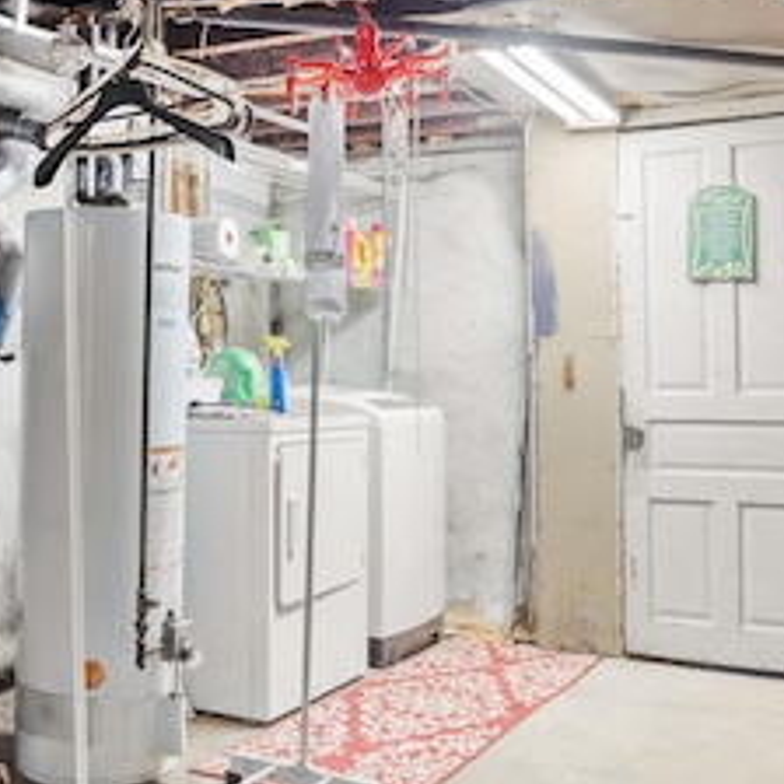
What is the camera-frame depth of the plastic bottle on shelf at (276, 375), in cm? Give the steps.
Opposite edges: (277, 327), (278, 413)
Actual size across the line of sight: about 35.8 cm
Apparent size = sqrt((278 - 277)^2 + (413 - 327)^2) = 86 px
Focal length: about 1080 px
Depth = focal length * actual size / apparent size = 1080 * 35.8 / 86 = 449.6 cm
